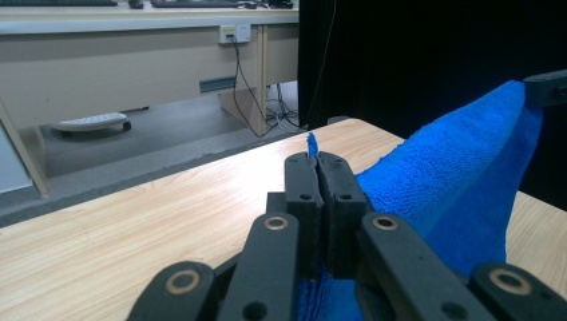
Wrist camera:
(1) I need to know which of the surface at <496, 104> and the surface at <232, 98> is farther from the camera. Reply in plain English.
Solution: Comparing how far the surface at <496, 104> and the surface at <232, 98> are from the camera, the farther is the surface at <232, 98>.
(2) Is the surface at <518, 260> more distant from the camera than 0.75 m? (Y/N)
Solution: N
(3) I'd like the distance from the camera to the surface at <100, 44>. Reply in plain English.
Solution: The camera is separated from the surface at <100, 44> by 1.198 m.
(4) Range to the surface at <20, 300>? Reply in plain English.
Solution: The surface at <20, 300> lies at roughly 0.287 m from the camera.
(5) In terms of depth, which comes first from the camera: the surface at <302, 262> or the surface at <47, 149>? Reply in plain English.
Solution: Of the surface at <302, 262> and the surface at <47, 149>, the shallower in depth is the surface at <302, 262>.
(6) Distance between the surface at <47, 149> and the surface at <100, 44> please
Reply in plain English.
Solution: As the crow flies, the surface at <47, 149> to the surface at <100, 44> is 0.785 m.
